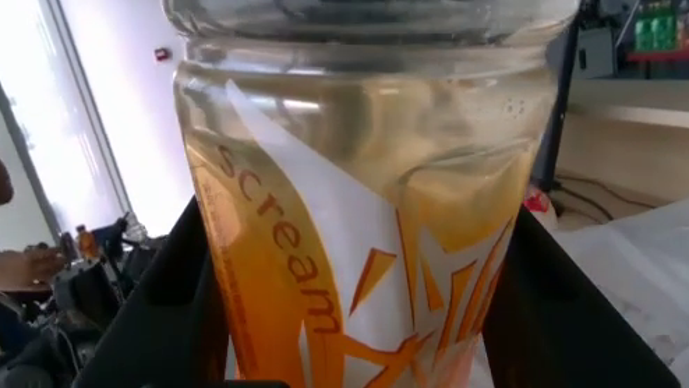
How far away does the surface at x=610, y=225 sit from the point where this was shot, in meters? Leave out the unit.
0.480
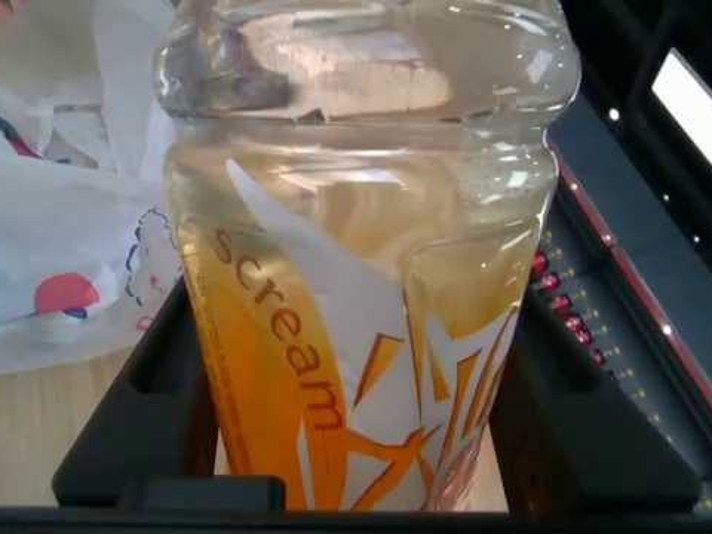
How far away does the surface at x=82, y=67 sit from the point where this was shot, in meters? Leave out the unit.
0.247
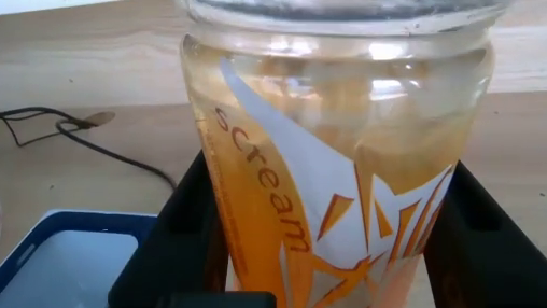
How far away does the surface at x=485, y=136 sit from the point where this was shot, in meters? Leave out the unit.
0.320
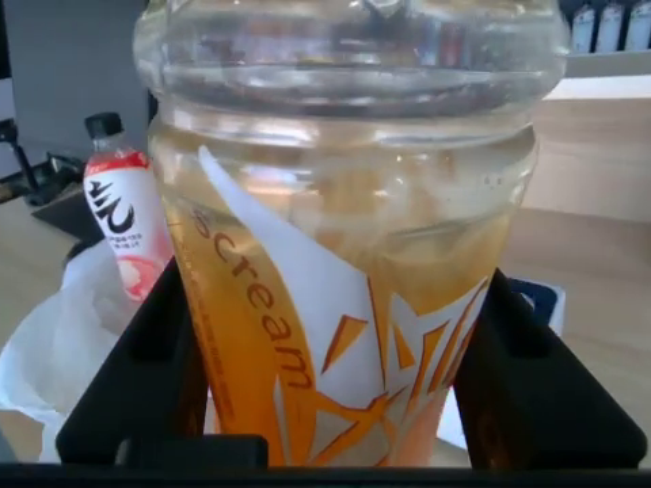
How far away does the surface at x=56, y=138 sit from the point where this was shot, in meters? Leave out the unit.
0.663
